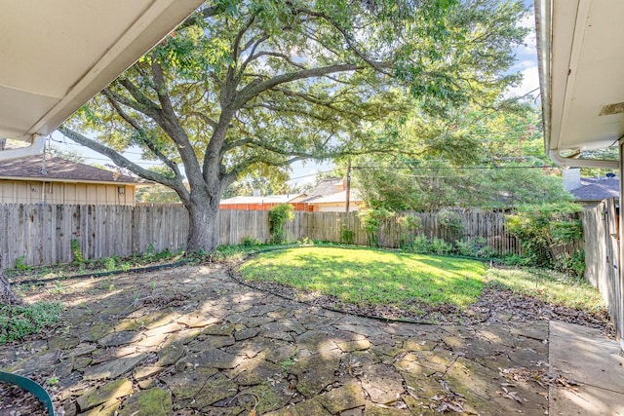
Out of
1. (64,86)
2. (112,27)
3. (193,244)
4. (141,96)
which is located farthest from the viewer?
(193,244)

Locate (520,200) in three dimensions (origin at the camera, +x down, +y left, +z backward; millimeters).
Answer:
(-372, -9918, -13625)

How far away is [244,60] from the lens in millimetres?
7938

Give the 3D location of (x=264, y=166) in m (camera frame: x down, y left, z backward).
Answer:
(-1.56, 1.76, -10.62)

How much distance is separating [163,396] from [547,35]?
324 cm

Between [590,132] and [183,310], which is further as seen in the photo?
[183,310]

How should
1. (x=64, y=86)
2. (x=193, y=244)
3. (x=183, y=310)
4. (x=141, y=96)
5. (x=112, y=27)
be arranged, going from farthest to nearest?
(x=193, y=244) > (x=141, y=96) > (x=183, y=310) > (x=64, y=86) > (x=112, y=27)

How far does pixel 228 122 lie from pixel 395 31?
527 cm

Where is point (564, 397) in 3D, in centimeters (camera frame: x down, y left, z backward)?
(146, -194, -220)

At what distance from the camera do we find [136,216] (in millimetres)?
8258

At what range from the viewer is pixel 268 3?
11.8 feet

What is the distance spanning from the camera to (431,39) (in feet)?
16.5

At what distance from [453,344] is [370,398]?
1436 millimetres

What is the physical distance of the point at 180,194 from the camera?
825cm

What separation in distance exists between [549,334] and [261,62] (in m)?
9.11

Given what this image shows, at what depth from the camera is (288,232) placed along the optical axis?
12.9 meters

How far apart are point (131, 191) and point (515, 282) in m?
13.0

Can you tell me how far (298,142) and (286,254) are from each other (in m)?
3.61

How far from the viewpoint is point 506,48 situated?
6.21 meters

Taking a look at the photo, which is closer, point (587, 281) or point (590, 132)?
point (590, 132)

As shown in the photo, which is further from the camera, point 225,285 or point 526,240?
point 526,240

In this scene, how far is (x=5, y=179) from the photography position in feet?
28.8

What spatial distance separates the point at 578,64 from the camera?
1.50 metres
